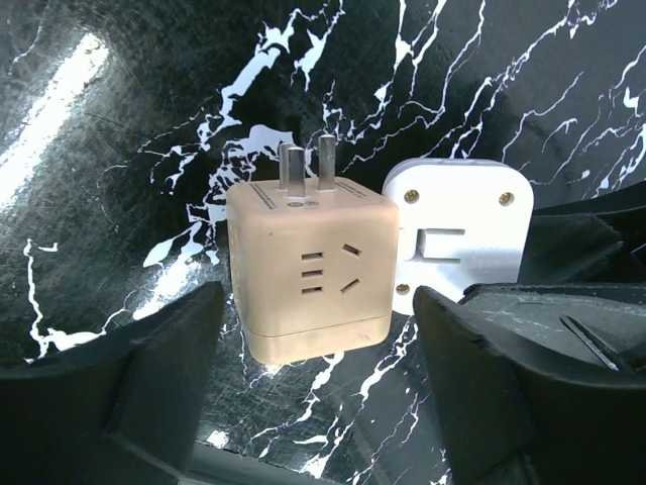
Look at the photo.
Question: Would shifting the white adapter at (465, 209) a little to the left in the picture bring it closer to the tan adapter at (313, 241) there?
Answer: yes

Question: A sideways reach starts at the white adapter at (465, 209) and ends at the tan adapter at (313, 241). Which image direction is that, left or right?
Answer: left

